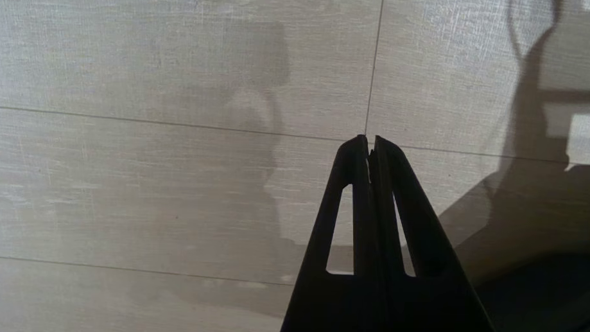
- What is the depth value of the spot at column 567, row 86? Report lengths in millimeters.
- I'd say 400 mm.
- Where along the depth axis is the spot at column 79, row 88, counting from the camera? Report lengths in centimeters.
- That's 45.9 cm.
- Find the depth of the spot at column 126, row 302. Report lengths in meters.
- About 0.565 m from the camera.
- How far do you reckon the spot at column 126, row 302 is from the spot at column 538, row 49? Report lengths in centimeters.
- Best guess: 57.3 cm.
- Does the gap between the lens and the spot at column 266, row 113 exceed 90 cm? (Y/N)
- N
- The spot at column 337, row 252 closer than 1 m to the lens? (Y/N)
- Y
